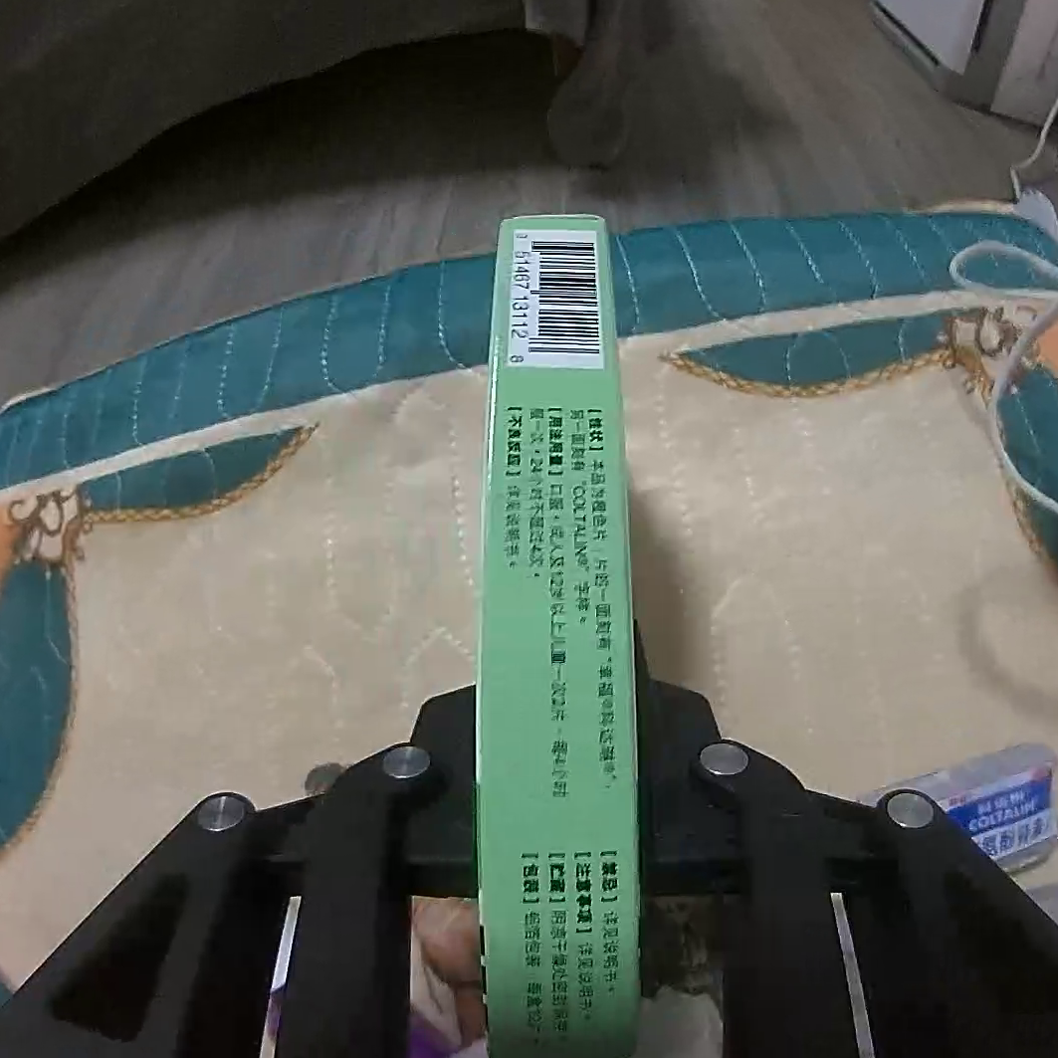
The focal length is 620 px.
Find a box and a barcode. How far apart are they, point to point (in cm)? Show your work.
Box: pixel (551, 632), depth ≈ 7.0 cm
Barcode: pixel (564, 298), depth ≈ 8.9 cm
Offset in the image plane ≈ 4.5 cm
Depth offset = 8.9 - 7.0 = 1.9 cm
Distance = √(offset in the image plane² + depth offset²) = √(4.5² + 1.9²) = 4.9 cm
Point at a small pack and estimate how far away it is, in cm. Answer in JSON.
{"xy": [1001, 797], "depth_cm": 10.5}
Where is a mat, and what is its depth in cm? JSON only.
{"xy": [815, 554], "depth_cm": 14.4}
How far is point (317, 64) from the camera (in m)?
0.488
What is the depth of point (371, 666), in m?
0.141
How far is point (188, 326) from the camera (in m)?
0.520
